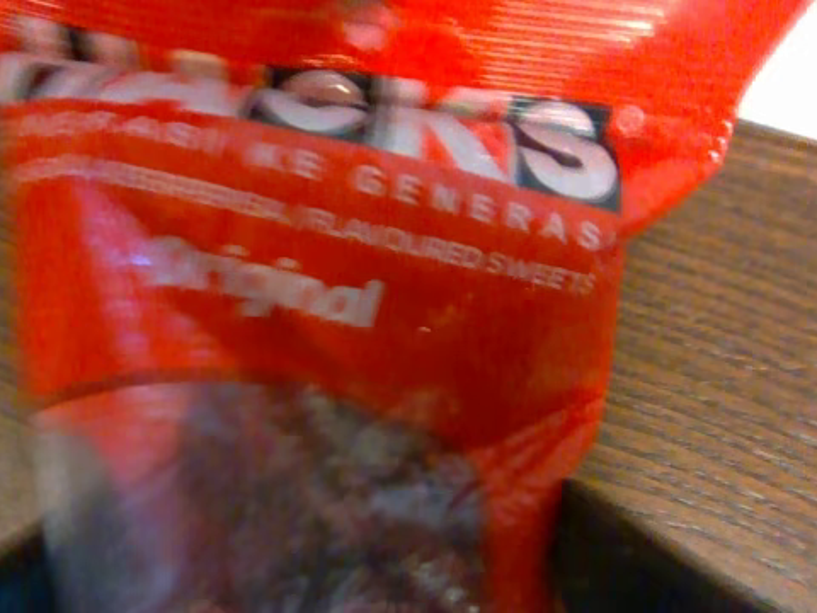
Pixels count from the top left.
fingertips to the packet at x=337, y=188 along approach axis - 2 cm.
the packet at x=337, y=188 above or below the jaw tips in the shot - Above.
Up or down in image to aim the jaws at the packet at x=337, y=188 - Up.
